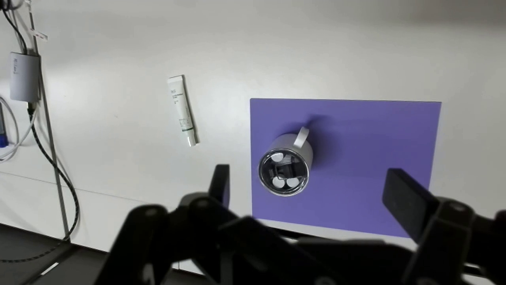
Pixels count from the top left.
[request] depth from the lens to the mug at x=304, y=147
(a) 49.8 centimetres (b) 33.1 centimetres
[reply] (a)
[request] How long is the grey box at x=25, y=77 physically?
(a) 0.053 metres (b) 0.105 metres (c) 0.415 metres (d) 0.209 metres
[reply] (b)
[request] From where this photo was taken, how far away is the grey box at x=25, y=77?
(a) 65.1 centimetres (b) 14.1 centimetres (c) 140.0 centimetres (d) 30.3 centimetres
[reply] (a)
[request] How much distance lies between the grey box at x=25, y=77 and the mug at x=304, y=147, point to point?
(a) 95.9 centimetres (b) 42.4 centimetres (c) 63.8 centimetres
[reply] (c)
